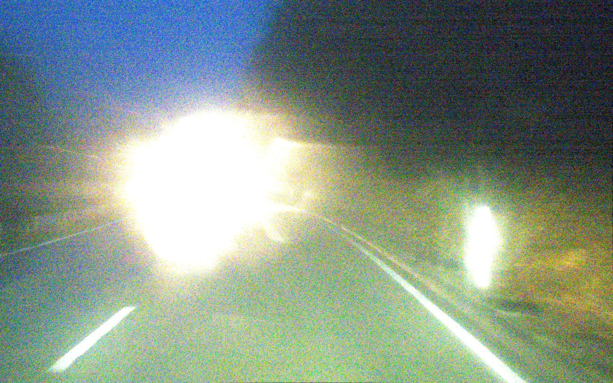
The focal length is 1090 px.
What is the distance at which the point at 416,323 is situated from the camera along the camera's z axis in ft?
37.5

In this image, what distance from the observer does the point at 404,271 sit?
17.6 m

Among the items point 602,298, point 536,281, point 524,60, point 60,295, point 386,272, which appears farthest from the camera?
point 524,60

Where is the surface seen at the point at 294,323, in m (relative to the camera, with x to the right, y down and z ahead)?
(-0.10, 1.39, 11.19)

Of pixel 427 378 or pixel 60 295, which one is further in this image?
pixel 60 295

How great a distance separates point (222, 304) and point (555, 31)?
49.6 feet

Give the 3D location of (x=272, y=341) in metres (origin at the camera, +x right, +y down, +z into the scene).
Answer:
(-0.30, 1.40, 9.98)

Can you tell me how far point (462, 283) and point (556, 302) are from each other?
1773 mm

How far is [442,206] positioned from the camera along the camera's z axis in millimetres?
30747

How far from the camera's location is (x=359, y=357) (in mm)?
9120

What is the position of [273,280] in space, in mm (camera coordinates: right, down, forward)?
(-438, 1316, 15698)

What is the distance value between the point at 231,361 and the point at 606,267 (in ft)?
22.6

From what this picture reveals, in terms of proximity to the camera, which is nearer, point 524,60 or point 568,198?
point 568,198

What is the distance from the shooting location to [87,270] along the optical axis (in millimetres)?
16752

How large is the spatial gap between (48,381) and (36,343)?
1814 millimetres

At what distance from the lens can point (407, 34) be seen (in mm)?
41374

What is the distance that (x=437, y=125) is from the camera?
36.8 meters

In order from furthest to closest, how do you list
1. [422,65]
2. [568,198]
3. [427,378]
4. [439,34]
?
[422,65] > [439,34] > [568,198] > [427,378]

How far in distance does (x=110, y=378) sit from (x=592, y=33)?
56.6 ft

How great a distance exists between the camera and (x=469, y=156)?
107 ft

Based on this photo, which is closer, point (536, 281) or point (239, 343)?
point (239, 343)

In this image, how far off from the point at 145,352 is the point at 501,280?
22.5 feet

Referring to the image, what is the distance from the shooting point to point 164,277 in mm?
16070
